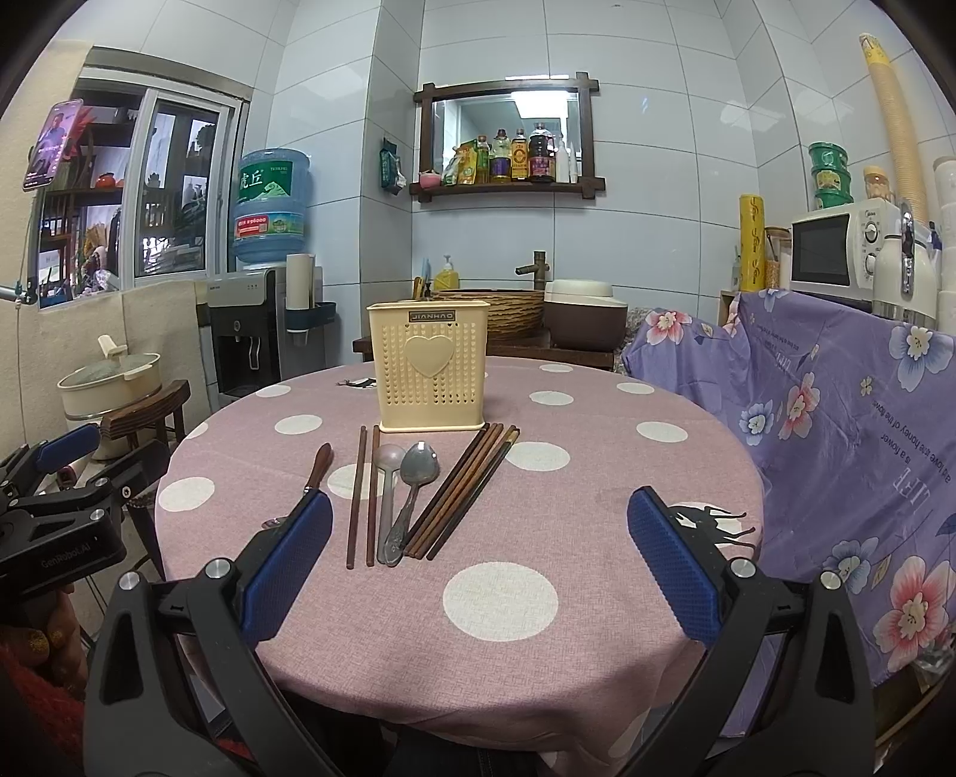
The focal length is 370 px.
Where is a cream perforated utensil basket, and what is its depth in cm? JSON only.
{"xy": [429, 373], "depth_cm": 42.9}
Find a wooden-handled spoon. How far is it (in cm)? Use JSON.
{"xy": [317, 466], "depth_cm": 34.3}
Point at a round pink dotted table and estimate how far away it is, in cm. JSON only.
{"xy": [597, 479], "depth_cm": 33.8}
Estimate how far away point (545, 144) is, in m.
1.124
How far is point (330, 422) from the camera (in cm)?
47.0
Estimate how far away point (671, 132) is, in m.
1.057
